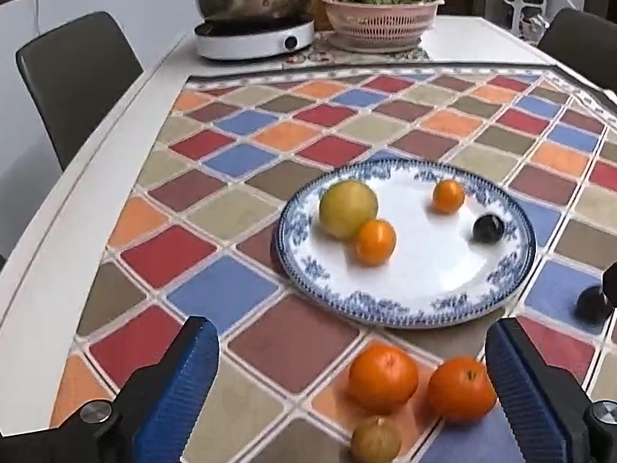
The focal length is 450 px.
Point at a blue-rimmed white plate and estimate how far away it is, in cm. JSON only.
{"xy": [439, 279], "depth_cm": 33.6}
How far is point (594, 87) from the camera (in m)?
0.740
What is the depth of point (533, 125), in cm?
57.8
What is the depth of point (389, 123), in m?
0.576
